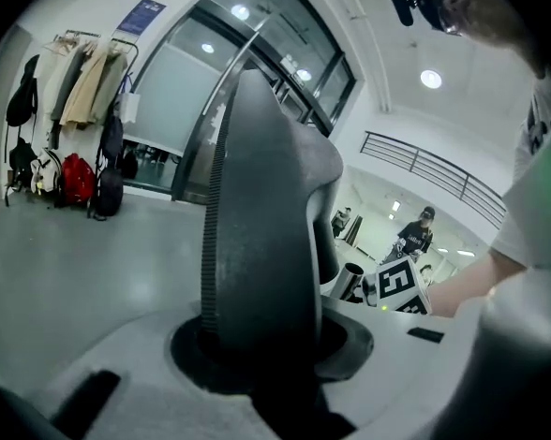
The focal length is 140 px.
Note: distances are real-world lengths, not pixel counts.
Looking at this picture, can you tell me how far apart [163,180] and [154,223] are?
87.4 centimetres

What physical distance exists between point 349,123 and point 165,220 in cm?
467.2

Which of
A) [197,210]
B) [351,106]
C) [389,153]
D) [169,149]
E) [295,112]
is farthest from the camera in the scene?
[389,153]

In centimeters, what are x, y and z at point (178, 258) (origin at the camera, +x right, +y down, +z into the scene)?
(-83.5, 33.8, 104.0)

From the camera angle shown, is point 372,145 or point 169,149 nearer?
point 169,149

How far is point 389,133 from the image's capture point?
349.6 centimetres

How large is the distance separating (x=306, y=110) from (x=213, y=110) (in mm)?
2026

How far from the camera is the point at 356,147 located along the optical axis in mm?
4063

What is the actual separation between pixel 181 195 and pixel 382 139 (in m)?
5.763

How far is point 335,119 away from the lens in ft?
10.736

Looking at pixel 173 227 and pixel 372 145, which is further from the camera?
pixel 372 145

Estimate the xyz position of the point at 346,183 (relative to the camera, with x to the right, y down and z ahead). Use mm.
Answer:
(2689, -1368, 4952)

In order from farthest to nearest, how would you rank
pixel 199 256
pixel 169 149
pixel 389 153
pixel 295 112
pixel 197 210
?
pixel 389 153 → pixel 295 112 → pixel 197 210 → pixel 169 149 → pixel 199 256

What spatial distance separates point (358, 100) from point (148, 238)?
5.420 meters

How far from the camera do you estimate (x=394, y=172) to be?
10.962 feet

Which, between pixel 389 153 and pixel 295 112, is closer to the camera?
pixel 295 112

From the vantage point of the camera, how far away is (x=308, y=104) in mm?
2481

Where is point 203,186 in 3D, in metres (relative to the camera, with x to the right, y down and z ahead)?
(-1.202, -0.562, 2.165)

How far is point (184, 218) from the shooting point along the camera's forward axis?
162.7cm

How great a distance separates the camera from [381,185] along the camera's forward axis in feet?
13.798

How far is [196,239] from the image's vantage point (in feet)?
4.642

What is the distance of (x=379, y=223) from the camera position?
7317 millimetres

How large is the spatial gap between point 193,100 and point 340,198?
212.71 inches
